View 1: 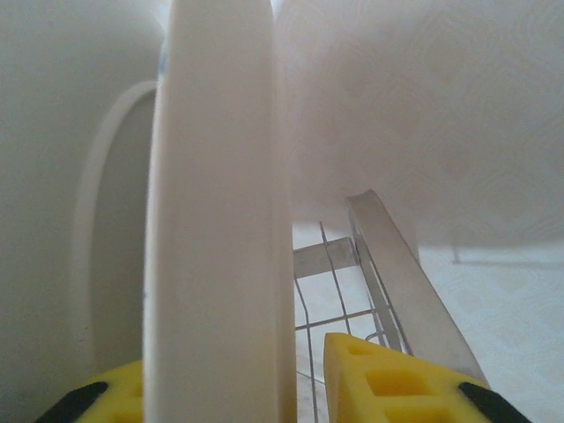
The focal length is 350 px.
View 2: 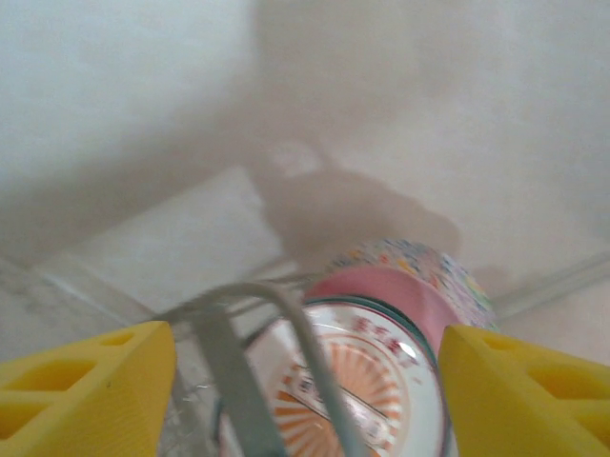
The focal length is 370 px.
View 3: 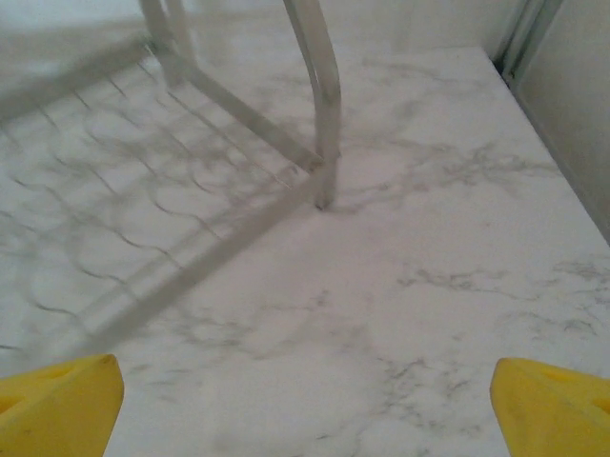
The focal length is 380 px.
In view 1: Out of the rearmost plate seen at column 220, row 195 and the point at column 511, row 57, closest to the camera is the rearmost plate seen at column 220, row 195.
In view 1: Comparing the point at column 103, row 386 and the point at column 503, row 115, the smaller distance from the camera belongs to the point at column 103, row 386.
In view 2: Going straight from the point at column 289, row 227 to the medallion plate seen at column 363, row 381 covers thirty-one centimetres.
